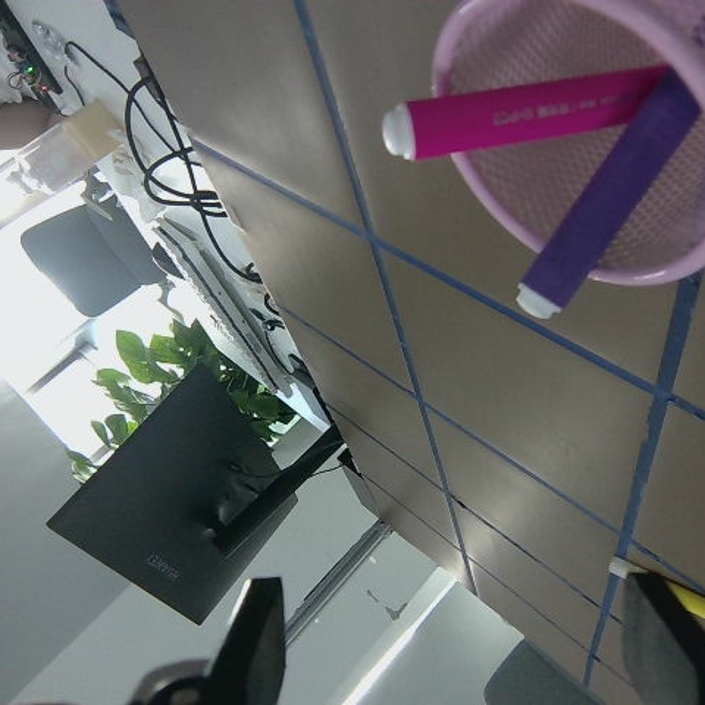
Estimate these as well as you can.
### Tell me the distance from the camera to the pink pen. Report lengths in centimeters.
18.4cm

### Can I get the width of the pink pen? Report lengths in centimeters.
1.4cm

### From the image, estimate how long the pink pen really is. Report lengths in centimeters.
7.3cm

